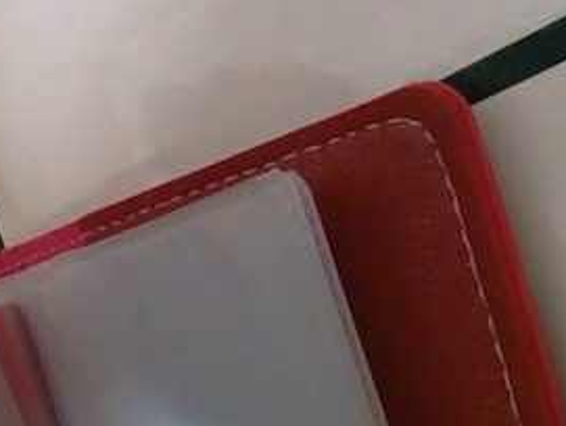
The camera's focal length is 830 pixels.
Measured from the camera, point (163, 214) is 11cm away.
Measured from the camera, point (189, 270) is 11cm away.
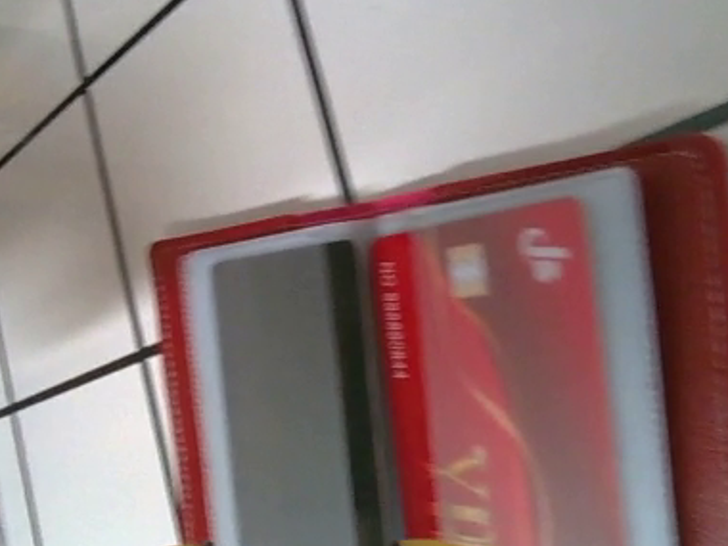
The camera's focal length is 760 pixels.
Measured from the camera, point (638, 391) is 14cm away.
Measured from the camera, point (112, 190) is 26cm away.
